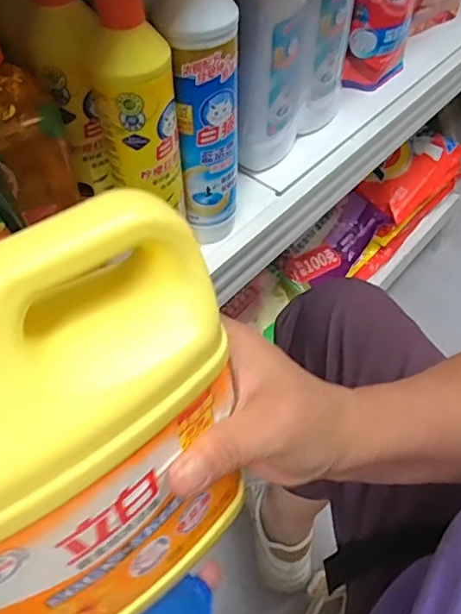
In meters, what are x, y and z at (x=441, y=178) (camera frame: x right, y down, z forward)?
(0.404, -0.247, 1.066)

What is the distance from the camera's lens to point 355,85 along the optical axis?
0.66 meters

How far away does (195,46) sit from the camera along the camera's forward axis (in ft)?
1.20

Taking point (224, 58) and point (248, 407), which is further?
point (224, 58)

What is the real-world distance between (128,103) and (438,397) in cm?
25.6

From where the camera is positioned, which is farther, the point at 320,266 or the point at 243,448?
the point at 320,266

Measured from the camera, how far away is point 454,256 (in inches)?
50.39

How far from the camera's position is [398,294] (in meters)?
1.16

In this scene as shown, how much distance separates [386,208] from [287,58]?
21.77 inches

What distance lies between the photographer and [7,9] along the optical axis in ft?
1.17

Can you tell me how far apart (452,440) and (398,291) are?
88.6cm

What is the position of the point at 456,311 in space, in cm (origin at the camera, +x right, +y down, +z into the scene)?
(46.4, 0.8, 116.1)

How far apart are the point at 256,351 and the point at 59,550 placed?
0.406ft

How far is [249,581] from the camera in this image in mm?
892

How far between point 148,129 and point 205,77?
5.6 cm

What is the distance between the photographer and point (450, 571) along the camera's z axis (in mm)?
289

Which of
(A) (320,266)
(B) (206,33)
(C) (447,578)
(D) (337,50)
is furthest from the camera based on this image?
(A) (320,266)

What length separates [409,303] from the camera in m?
1.16

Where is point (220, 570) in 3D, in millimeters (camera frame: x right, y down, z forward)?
(-16, 407, 895)

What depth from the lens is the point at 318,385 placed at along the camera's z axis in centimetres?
29.0

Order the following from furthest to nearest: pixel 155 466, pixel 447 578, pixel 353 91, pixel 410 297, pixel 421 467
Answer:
pixel 410 297
pixel 353 91
pixel 421 467
pixel 447 578
pixel 155 466

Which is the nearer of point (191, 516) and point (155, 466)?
point (155, 466)

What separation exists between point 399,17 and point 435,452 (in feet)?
1.66
